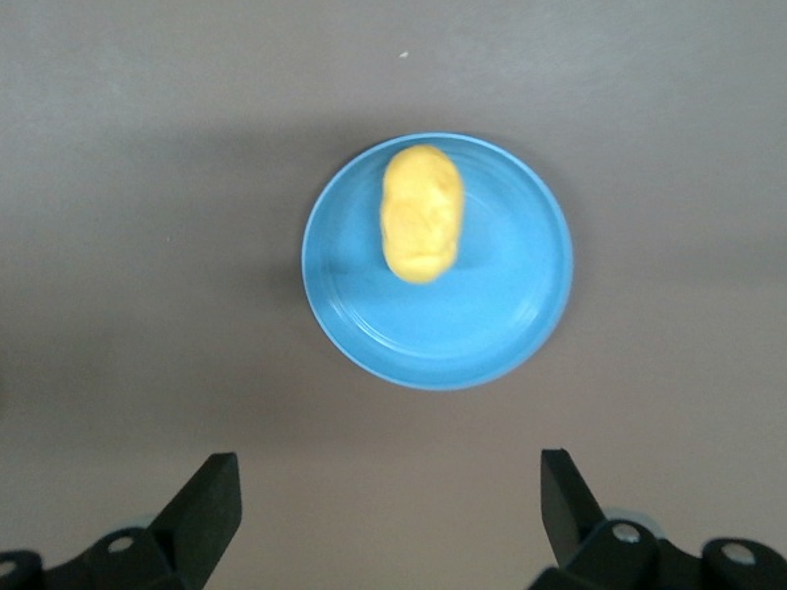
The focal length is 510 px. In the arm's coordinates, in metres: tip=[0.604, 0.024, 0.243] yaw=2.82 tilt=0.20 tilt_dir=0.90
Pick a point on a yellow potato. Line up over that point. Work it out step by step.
Yellow potato: pixel (423, 204)
Going straight down, the gripper lands at: (425, 275)
Gap right in the picture: about -0.001 m
Gap up in the picture: about 0.048 m
Picture right, in the arm's axes = (cos(yaw), sin(yaw)) = (cos(2.82), sin(2.82)) = (-0.949, 0.316)
Picture up, in the arm's axes = (-sin(yaw), cos(yaw)) = (-0.316, -0.949)
Move = gap right * picture right + gap up * picture up = -0.001 * (-0.949, 0.316) + 0.048 * (-0.316, -0.949) = (-0.014, -0.046) m
Target = tip + move = (0.604, 0.024) + (-0.014, -0.046) = (0.590, -0.022) m
Distance to move = sqrt((-0.014)^2 + (-0.046)^2) = 0.048 m
Lined up before the move (within 0.02 m)? 0.048 >= 0.02, so no
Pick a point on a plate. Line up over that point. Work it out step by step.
Plate: pixel (452, 332)
Going straight down, the gripper lands at: (425, 275)
Gap right in the picture: about 0.018 m
Gap up in the picture: about -0.064 m
Picture right, in the arm's axes = (cos(yaw), sin(yaw)) = (cos(2.82), sin(2.82)) = (-0.949, 0.316)
Picture up, in the arm's axes = (-sin(yaw), cos(yaw)) = (-0.316, -0.949)
Move = gap right * picture right + gap up * picture up = 0.018 * (-0.949, 0.316) + (-0.064) * (-0.316, -0.949) = (0.003, 0.066) m
Target = tip + move = (0.604, 0.024) + (0.003, 0.066) = (0.607, 0.090) m
Distance to move = sqrt(0.003^2 + 0.066^2) = 0.066 m
Lined up before the move (within 0.02 m)? 0.066 >= 0.02, so no
